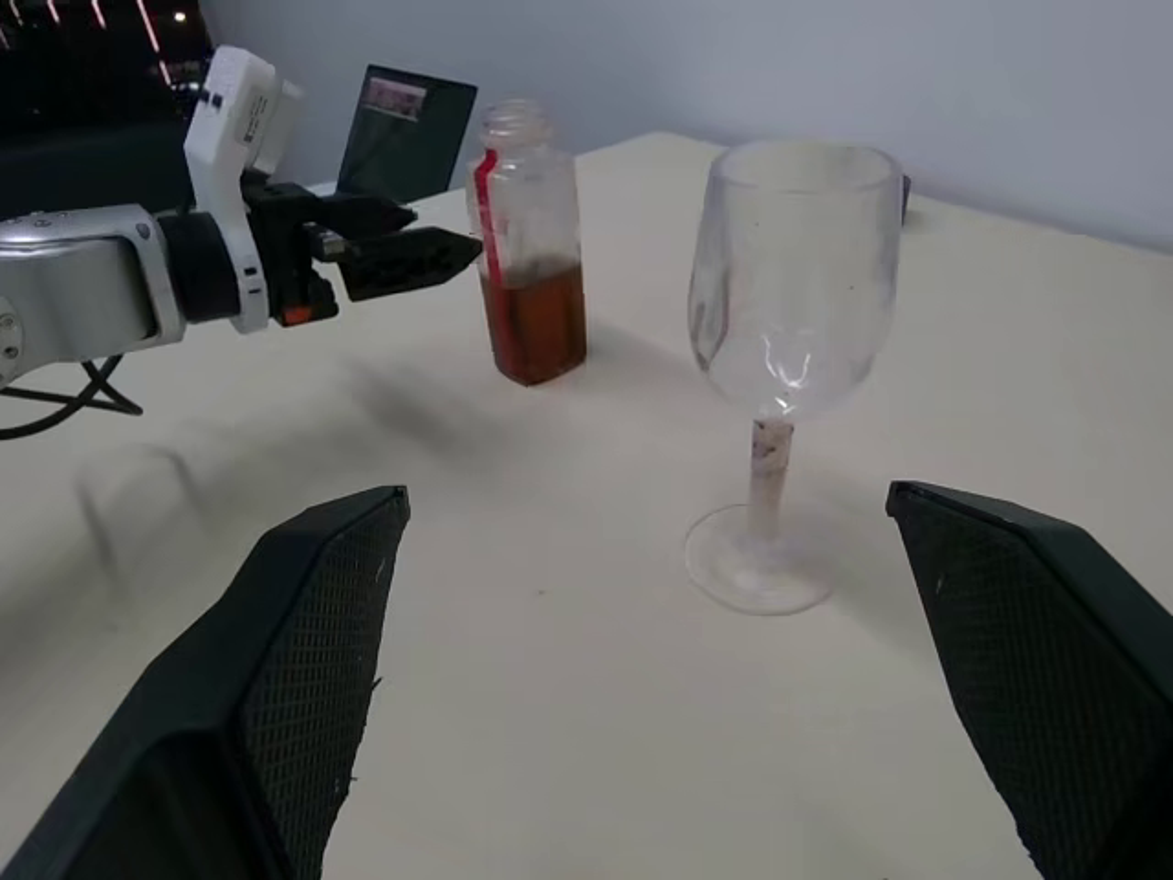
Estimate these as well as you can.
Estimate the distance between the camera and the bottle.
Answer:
0.373 metres.
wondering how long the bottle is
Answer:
0.155 metres.
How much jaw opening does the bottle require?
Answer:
0.054 metres.
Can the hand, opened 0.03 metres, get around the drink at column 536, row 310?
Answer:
No.
